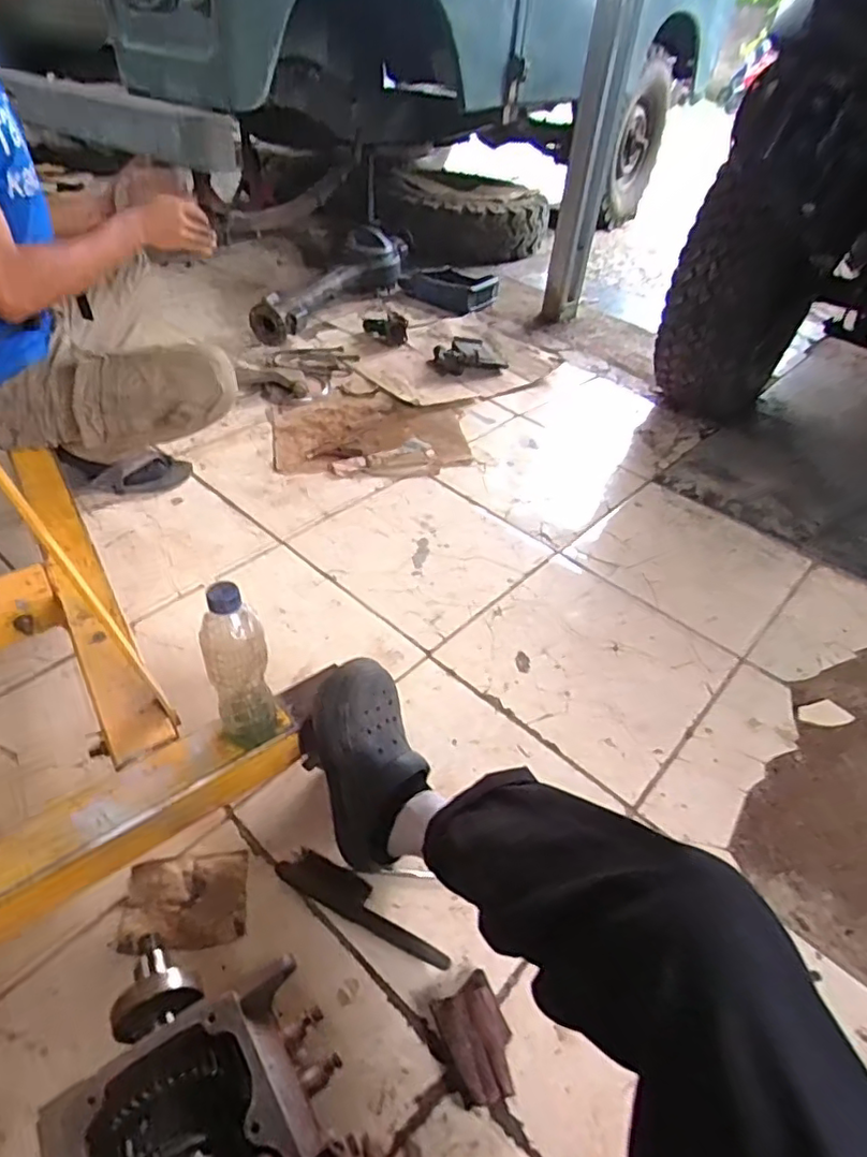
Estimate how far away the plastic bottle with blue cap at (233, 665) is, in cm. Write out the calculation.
Edges: (217, 581), (259, 746)
Actual span across the view ≈ 18.6 cm
Span in the image = √((259 - 217)² + (746 - 581)²) = 170 px
Focal length ≈ 640 px
Distance from the camera = focal length · actual span / span in the image = 640 · 18.6 / 170 = 70.0 cm
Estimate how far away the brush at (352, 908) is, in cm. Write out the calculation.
Edges: (277, 862), (450, 961)
Actual span across the view ≈ 24.4 cm
Span in the image = √((450 - 277)² + (961 - 862)²) = 199 px
Distance from the camera = focal length · actual span / span in the image = 640 · 24.4 / 199 = 78.5 cm
